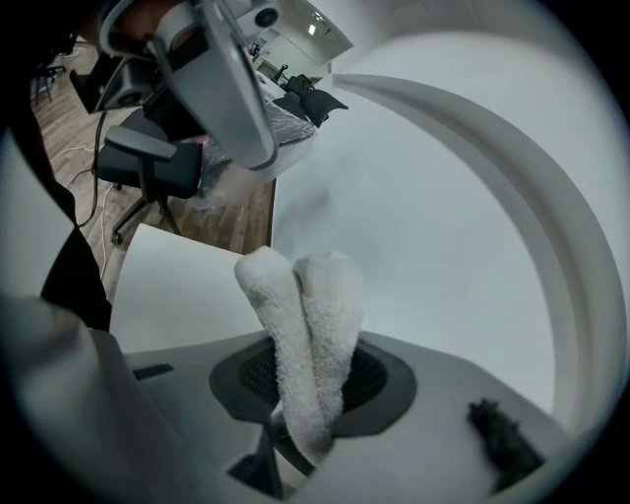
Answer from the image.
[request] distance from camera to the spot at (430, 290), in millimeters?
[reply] Seen from the camera, the spot at (430, 290) lies at a depth of 373 millimeters.
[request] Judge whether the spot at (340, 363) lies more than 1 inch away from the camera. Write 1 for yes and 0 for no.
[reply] 1
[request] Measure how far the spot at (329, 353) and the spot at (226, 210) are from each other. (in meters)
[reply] The estimated distance from the spot at (226, 210) to the spot at (329, 353) is 1.312 meters.
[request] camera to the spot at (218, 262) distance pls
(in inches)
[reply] Relative to the camera, the spot at (218, 262) sits at a depth of 7.8 inches.
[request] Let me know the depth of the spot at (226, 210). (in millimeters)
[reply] The spot at (226, 210) appears at a camera distance of 1089 millimeters.
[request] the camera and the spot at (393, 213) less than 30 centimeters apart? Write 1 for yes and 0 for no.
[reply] 0
